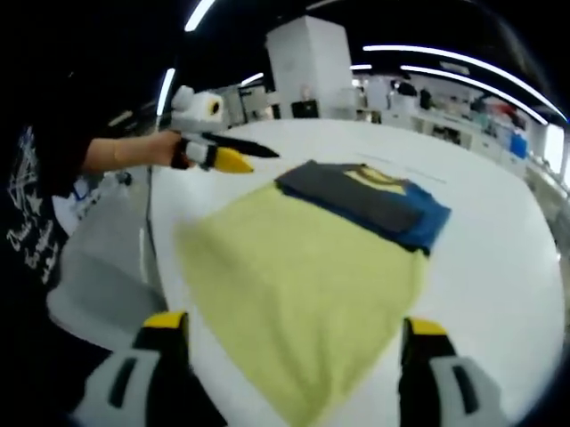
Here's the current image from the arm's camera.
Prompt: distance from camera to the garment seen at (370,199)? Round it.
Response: 31 centimetres.

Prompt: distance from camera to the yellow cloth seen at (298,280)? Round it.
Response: 21 centimetres.

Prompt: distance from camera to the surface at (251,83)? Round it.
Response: 444 centimetres.

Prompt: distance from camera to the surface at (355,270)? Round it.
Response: 21 centimetres.

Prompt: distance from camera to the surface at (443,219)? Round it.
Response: 24 centimetres.

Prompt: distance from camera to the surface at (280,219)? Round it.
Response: 31 centimetres.

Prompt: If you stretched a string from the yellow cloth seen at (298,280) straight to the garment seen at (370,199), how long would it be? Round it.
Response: 20 centimetres.

